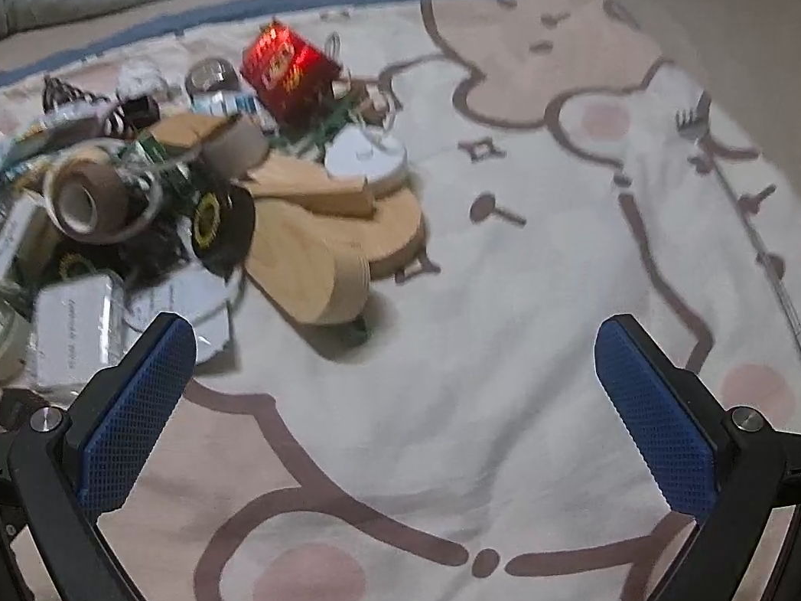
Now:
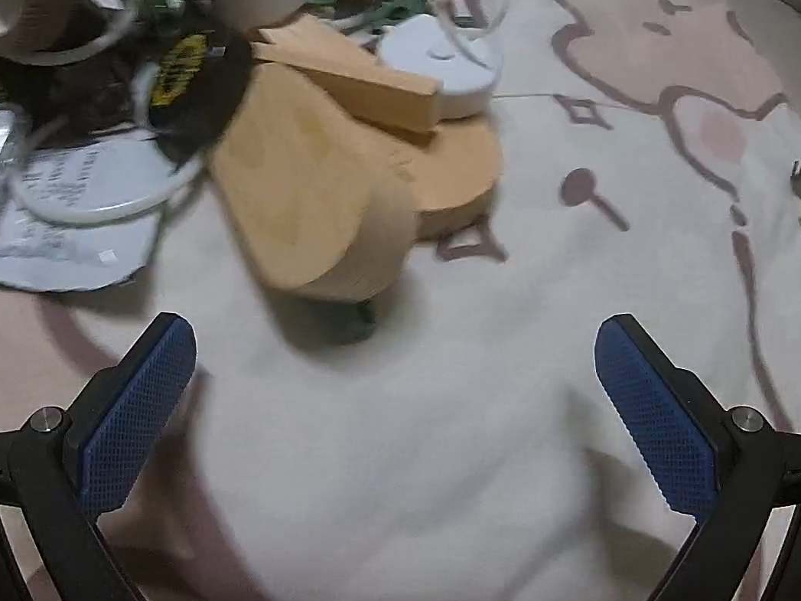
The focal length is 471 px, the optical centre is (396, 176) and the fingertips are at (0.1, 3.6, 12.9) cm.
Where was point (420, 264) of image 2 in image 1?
[386, 289]
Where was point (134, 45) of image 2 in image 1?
[169, 210]
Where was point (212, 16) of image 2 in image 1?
[211, 172]
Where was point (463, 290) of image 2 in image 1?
[417, 297]
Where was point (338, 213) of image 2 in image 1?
[322, 278]
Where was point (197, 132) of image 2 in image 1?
[231, 255]
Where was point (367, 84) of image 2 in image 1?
[321, 194]
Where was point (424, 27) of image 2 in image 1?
[351, 136]
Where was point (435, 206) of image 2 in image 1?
[381, 255]
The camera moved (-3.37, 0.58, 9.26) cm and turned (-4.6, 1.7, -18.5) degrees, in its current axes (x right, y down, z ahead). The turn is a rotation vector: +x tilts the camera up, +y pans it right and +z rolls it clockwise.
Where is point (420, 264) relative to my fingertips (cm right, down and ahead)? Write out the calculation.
Same point in image 1: (386, 289)
Lens distortion: small
With the camera's turn undone = (386, 289) rotated by (4.6, -1.7, 18.5) degrees = (344, 239)
Parallax in x = 344 - 420 = -76 px
Pixels from centre = 344 - 396 = -52 px
Depth = (focal length × move right - pixels from centre × move ahead) / parallax = (471 × (-3.37) - (-52) × 9.26) / (-76) = (-1587.27 - (-481.52)) / (-76) = -1105.75 / (-76) = 14.5 cm
Right of the camera = (x - centre x) × depth / focal length = (420 - 396) × 14.5 / 471 = 0.7 cm
Down from the camera = (y - centre y) × depth / focal length = (264 - 176) × 14.5 / 471 = 2.7 cm
From the fingertips = (right, down, depth) - fingertips = (0.7, 2.7, 14.5) - (0.1, 3.6, 12.9) = (0.6, -0.9, 1.6) cm
Between the fingers? no
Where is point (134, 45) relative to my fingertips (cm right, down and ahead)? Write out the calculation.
Same point in image 1: (169, 210)
Lens distortion: too large to triangulate
Estimated depth ≈ 16.0 cm
Right of the camera ≈ -10.3 cm
Down from the camera ≈ -5.2 cm
From the fingertips = (right, down, depth) - fingertips = (-10.3, -5.2, 16.0) - (0.1, 3.6, 12.9) = (-10.4, -8.8, 3.1) cm
Between the fingers? no
